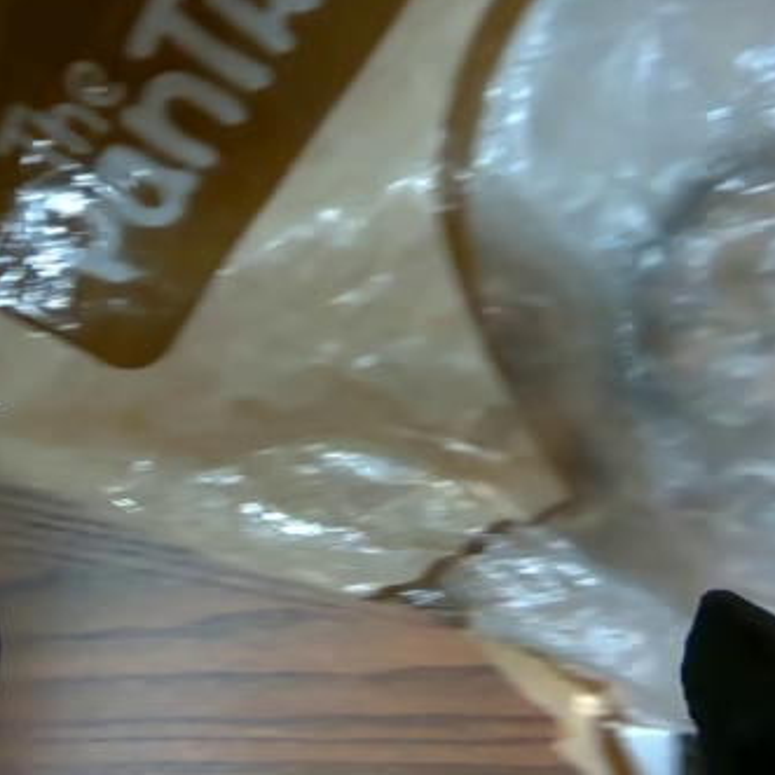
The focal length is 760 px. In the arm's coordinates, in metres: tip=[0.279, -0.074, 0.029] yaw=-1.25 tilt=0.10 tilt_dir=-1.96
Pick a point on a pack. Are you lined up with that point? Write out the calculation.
Pack: at (523, 305)
Where the gripper would land: (313, 456)
Error right in the image ≈ 0.032 m
Error up in the image ≈ 0.025 m
Image right, in the arm's axes = (cos(yaw), sin(yaw)) = (cos(-1.25), sin(-1.25)) = (0.315, -0.949)
Image up, in the arm's axes = (-sin(yaw), cos(yaw)) = (0.949, 0.315)
Move = error right * image right + error up * image up = 0.032 * (0.315, -0.949) + 0.025 * (0.949, 0.315) = (0.034, -0.022) m
Goal = tip + move = (0.279, -0.074) + (0.034, -0.022) = (0.313, -0.096) m
Distance to move = sqrt(0.034^2 + (-0.022)^2) = 0.040 m
Lined up (within 0.02 m)? 0.040 >= 0.02, so no
